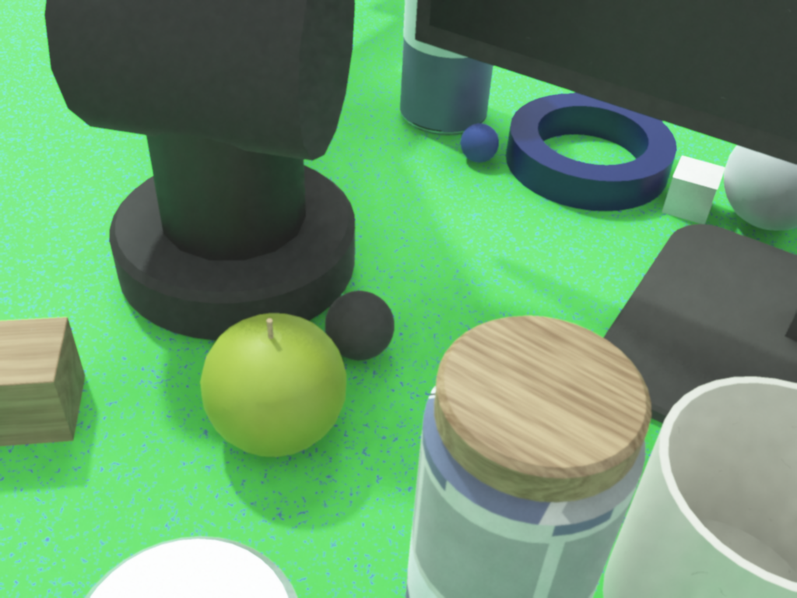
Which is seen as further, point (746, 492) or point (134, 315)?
point (134, 315)

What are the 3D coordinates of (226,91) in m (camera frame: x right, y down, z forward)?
(-0.074, -0.089, 0.365)

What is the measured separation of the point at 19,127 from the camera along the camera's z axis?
0.60 m

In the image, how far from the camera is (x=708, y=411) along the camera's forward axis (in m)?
0.33

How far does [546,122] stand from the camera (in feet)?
2.00

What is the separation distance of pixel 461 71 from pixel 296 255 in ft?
0.68

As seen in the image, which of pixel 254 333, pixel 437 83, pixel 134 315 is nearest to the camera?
pixel 254 333

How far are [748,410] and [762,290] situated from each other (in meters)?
0.18

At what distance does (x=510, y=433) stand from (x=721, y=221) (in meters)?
0.38

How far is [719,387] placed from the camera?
31.9 centimetres

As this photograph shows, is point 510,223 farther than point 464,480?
Yes

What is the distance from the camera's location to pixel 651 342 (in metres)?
0.46

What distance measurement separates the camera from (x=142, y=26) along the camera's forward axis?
0.36m

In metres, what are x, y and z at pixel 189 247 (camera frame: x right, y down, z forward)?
(-0.111, -0.027, 0.450)

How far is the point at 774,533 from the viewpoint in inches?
14.41

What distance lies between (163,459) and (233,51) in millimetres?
188

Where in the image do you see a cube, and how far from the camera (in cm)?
[693,190], 54.1 cm

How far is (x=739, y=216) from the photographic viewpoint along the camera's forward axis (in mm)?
545
